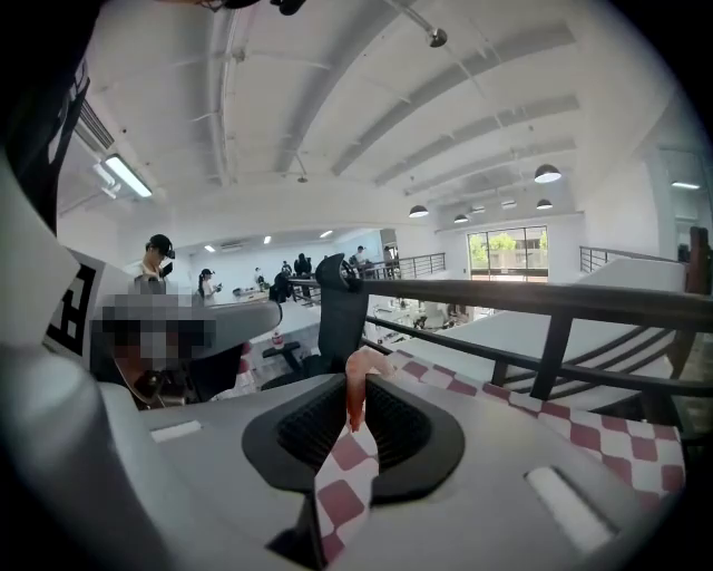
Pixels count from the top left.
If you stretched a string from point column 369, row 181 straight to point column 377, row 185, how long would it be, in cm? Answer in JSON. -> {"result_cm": 28.4}
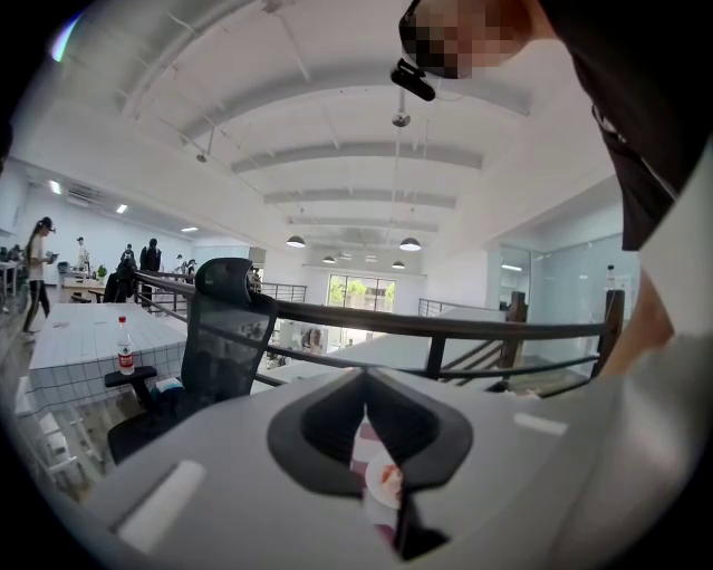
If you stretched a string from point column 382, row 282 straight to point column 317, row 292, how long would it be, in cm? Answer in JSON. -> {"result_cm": 244.5}
